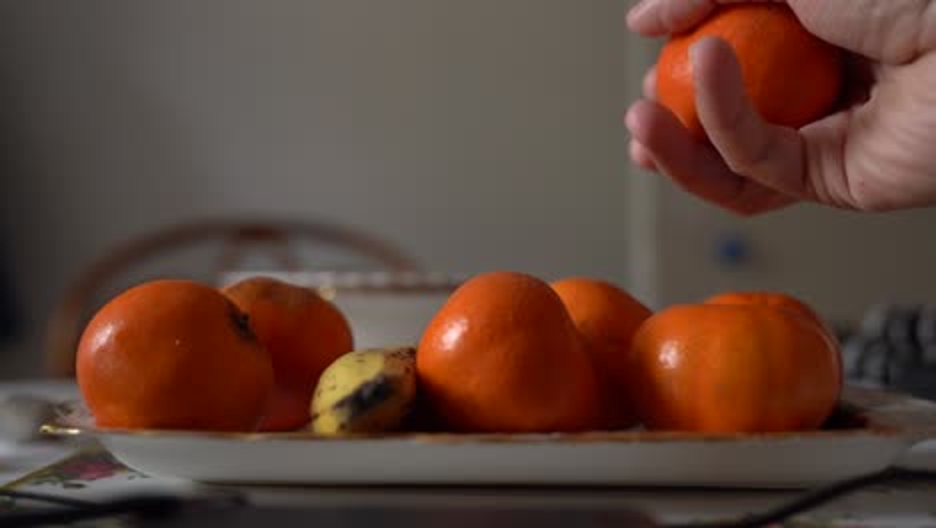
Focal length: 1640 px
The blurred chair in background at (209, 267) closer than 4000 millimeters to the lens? yes
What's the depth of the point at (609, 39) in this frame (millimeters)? Somewhere near 1816 millimeters.
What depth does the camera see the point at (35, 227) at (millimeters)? That's 1780 millimeters.
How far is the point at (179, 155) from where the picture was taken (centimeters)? That's 179.3 centimeters.
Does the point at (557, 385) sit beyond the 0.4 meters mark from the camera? yes
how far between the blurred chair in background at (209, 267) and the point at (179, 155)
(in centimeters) They're about 12.7 centimeters apart.
